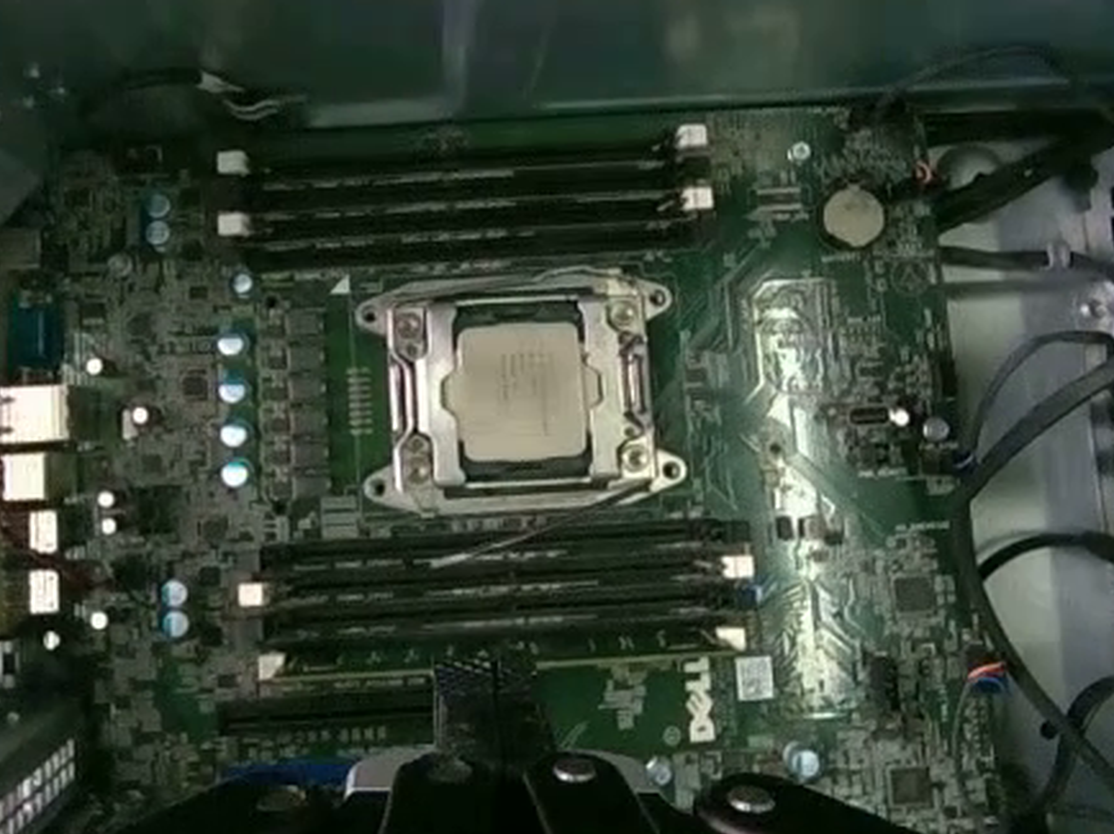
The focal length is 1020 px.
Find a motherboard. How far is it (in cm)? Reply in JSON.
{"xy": [578, 396], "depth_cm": 32.2}
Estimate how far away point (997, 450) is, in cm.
29.3
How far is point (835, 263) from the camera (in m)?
0.336
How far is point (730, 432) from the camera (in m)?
0.329
